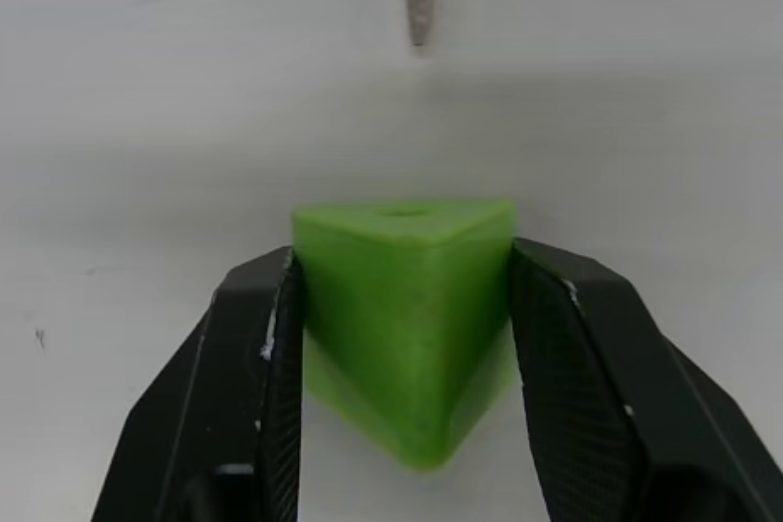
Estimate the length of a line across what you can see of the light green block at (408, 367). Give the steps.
Actual size ≈ 3.5 cm
Opposite edges: (404, 202), (411, 467)
Size in pixels = √((411 - 404)² + (467 - 202)²) = 265 px
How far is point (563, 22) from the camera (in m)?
0.092
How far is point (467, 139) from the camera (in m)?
0.097
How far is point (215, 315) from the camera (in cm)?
7.3
